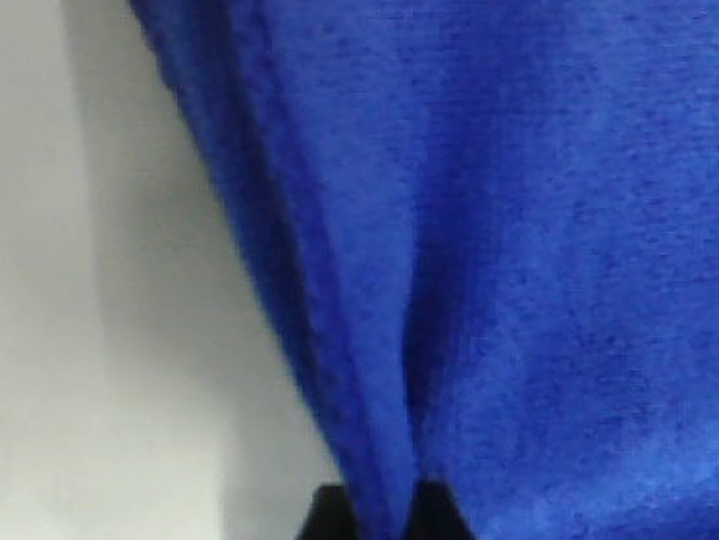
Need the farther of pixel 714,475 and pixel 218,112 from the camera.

pixel 714,475

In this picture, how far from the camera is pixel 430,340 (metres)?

0.130 m

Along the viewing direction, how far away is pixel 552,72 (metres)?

0.127 m

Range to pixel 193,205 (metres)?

0.121 m

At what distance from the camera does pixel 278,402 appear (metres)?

0.134 m

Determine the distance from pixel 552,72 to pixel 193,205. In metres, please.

0.050 m

